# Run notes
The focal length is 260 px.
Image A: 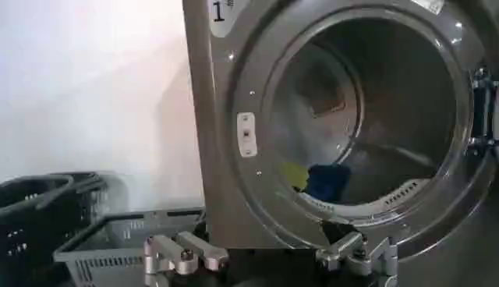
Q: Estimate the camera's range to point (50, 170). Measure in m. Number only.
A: 0.468
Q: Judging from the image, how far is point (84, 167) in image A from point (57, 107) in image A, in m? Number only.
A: 0.112
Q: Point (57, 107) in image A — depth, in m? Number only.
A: 0.443
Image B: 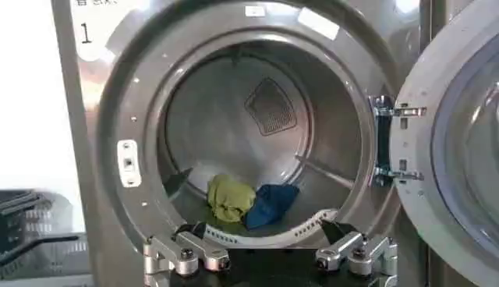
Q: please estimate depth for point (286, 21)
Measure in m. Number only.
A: 0.196
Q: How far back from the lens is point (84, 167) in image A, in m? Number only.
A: 0.470
